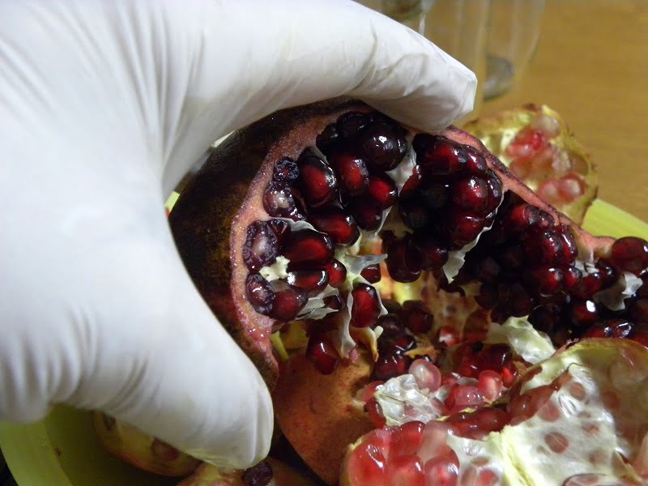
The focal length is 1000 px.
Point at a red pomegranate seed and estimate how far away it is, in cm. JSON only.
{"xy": [316, 180], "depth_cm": 21.6}
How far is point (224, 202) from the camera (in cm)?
21.3
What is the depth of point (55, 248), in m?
0.173
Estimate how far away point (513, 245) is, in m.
0.248
